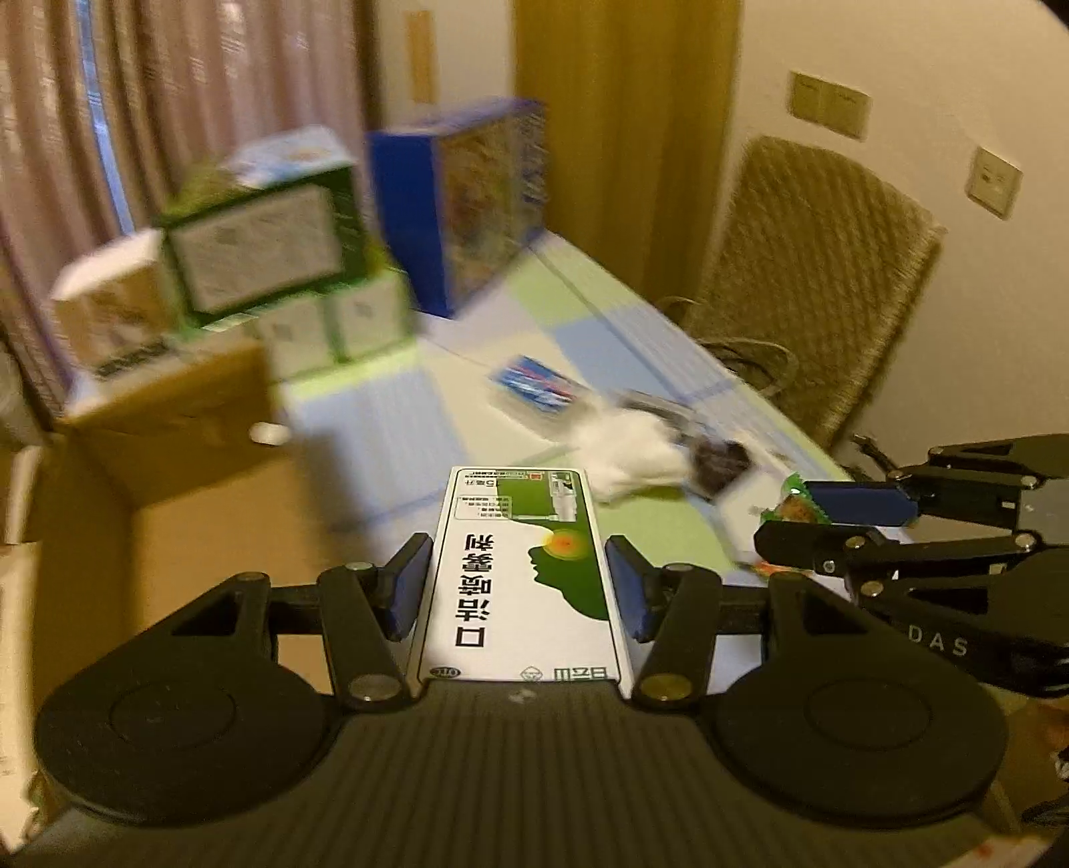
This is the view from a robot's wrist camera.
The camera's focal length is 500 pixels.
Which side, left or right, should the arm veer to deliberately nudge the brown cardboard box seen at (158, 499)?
left
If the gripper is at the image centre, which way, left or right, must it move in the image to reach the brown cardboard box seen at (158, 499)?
left
